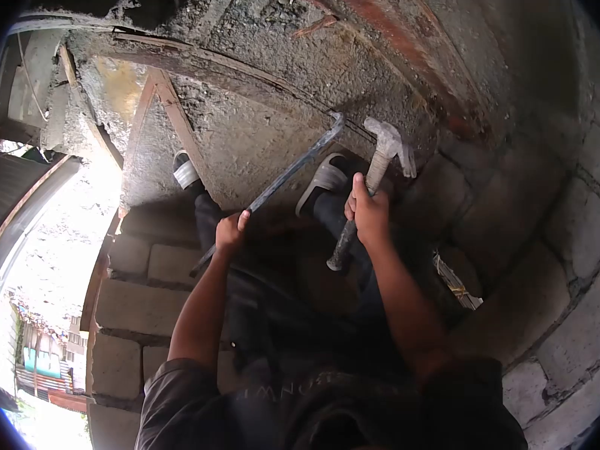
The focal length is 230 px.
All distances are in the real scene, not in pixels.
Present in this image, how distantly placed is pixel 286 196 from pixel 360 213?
50.1 centimetres

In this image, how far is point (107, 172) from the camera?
1.444 meters

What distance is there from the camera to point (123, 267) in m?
0.638

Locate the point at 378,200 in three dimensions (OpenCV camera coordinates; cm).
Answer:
(13.4, -4.2, 37.6)

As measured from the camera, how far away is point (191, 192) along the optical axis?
99.4cm

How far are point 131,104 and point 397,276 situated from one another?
4.048 ft

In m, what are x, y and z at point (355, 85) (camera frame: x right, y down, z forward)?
(0.124, -0.319, 0.444)

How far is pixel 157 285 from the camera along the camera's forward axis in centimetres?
69.5

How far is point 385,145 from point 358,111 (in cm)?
22.4

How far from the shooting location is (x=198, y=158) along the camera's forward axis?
2.126ft

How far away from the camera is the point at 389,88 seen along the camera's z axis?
468 millimetres

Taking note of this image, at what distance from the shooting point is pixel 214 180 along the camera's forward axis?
2.333 feet

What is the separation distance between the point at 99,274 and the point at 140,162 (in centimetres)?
47.5

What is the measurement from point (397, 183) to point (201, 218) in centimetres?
70.7

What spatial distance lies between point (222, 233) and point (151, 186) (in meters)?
0.567

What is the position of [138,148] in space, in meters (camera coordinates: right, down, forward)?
(-0.651, -0.309, 0.720)

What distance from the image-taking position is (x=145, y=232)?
0.797 m

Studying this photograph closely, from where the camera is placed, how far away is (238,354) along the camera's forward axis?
1.509ft
